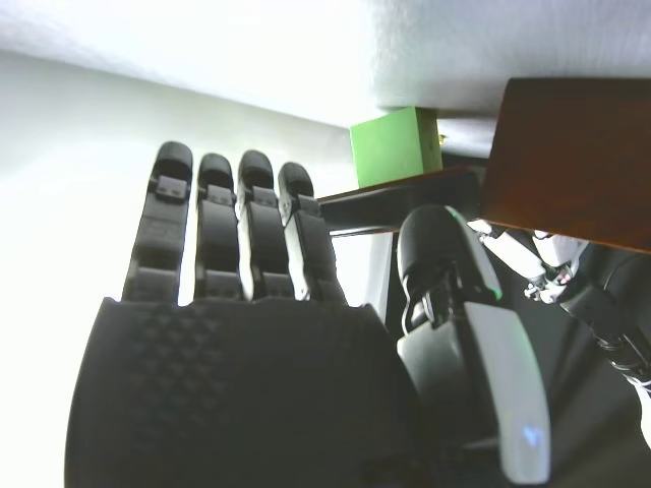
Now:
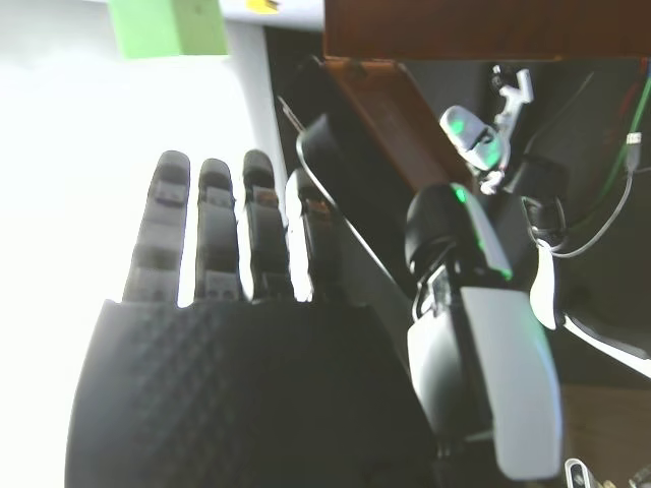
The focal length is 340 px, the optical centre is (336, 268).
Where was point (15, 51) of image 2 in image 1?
[230, 144]
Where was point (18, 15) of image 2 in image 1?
[242, 119]
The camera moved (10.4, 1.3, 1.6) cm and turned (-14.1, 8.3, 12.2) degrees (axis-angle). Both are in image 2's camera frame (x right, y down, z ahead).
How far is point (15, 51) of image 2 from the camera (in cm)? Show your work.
In image 1: (230, 144)
Lens distortion: too large to triangulate
Estimated depth ~ 32.9 cm
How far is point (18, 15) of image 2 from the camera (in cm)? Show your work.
In image 1: (242, 119)
Lens distortion: too large to triangulate
Estimated depth ~ 32.1 cm
